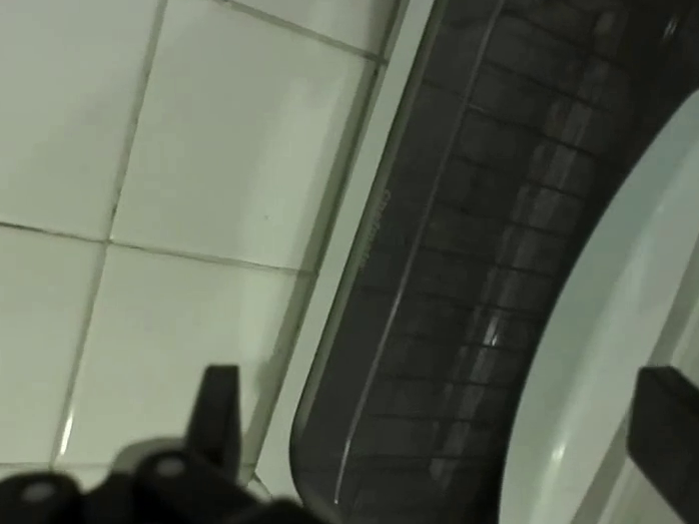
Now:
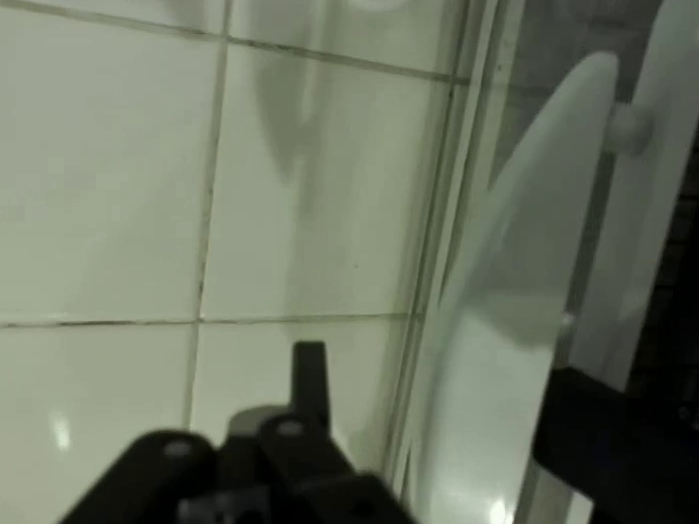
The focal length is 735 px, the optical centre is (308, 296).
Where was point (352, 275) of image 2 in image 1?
[261, 225]
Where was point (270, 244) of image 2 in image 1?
[187, 182]
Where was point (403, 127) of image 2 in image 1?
[326, 96]
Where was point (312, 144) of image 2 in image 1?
[239, 95]
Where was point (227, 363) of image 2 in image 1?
[131, 287]
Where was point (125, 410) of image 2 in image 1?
[26, 314]
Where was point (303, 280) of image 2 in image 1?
[215, 221]
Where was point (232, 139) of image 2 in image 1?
[163, 75]
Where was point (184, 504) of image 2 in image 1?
on the gripper
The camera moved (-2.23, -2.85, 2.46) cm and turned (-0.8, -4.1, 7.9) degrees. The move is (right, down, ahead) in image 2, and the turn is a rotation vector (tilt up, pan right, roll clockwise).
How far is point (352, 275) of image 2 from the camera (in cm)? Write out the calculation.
In image 1: (261, 225)
Lens distortion: small
With the camera's turn undone = (261, 225) rotated by (0.8, 4.1, -7.9) degrees = (303, 218)
Shift in y = 218 - 275 = -57 px
Pixels from centre = 218 - 296 = -78 px
Depth = (focal length * move down - pixels from centre * move ahead) / shift = (735 * (-2.85) - (-78) * 2.46) / (-57) = (-2094.75 - (-191.88)) / (-57) = -1902.87 / (-57) = 33.4 cm
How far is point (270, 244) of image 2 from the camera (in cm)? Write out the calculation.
In image 1: (187, 182)
Lens distortion: small
With the camera's turn undone = (187, 182) rotated by (0.8, 4.1, -7.9) degrees = (225, 187)
Shift in y = 187 - 244 = -57 px
Pixels from centre = 187 - 296 = -109 px
Depth = (focal length * move down - pixels from centre * move ahead) / shift = (735 * (-2.85) - (-109) * 2.46) / (-57) = (-2094.75 - (-268.14)) / (-57) = -1826.61 / (-57) = 32.0 cm
